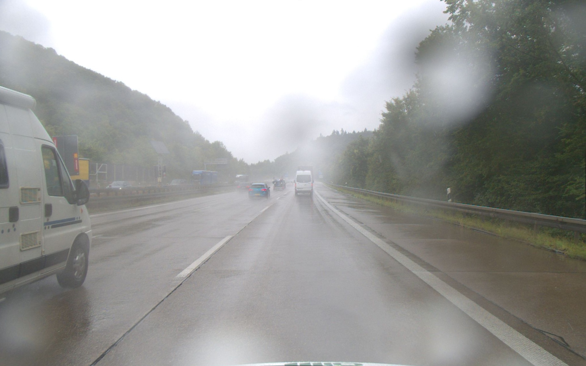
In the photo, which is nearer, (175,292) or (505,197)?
(175,292)

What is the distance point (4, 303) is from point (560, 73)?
20.6m

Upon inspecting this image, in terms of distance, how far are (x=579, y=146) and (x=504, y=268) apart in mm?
13939

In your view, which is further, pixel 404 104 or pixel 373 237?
pixel 404 104

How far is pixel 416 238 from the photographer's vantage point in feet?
43.1

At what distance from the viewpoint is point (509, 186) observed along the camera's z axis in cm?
2298

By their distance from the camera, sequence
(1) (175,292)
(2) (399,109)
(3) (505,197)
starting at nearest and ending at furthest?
(1) (175,292), (3) (505,197), (2) (399,109)

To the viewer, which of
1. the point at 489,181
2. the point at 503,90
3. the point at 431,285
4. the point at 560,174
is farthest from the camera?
the point at 489,181

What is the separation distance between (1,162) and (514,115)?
21.4 metres

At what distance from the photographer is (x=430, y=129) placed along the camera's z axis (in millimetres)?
36306

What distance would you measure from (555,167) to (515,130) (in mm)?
2654

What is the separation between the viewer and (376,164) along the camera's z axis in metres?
64.3

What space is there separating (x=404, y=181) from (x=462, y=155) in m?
18.0

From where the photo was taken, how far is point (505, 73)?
923 inches

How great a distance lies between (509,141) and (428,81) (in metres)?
6.81

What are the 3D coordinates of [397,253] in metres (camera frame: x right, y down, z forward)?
(2.08, 1.46, 10.26)

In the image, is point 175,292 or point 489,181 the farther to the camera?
point 489,181

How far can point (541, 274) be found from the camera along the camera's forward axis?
8076 millimetres

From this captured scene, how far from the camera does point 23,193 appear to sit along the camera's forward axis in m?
5.57

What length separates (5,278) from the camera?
16.8 feet

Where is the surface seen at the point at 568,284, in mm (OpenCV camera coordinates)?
(4073, 1495, 7416)

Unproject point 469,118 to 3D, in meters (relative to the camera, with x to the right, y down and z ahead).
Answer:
(9.72, -3.32, 27.90)

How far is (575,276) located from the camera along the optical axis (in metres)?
7.91
